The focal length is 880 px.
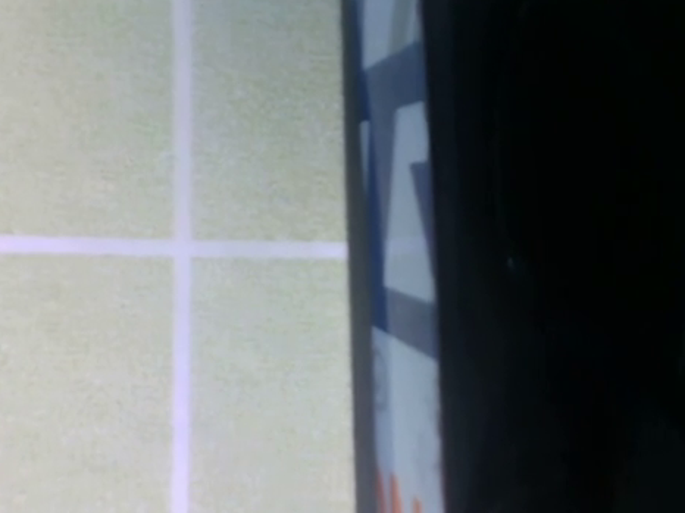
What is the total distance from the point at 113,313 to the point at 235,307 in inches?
0.75

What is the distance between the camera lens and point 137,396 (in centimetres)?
13.9

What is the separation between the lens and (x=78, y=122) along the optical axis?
0.440ft

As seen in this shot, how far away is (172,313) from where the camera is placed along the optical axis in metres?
0.139

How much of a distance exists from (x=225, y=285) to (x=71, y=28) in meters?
0.045

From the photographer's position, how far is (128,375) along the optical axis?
0.455 feet

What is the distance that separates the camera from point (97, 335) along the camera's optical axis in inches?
5.40

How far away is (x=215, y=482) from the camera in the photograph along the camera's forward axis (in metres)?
0.143

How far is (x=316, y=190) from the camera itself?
143mm

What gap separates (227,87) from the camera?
0.138 metres

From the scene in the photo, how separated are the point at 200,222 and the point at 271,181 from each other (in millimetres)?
13

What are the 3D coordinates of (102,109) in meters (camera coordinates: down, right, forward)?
(-0.022, -0.037, 0.135)

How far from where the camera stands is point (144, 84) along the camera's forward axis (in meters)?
0.136

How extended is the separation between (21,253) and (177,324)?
0.085 feet

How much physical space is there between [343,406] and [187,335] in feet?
0.093

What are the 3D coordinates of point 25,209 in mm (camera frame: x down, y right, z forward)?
(-7, -48, 133)

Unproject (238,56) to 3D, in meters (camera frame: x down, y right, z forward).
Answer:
(-0.031, -0.016, 0.139)
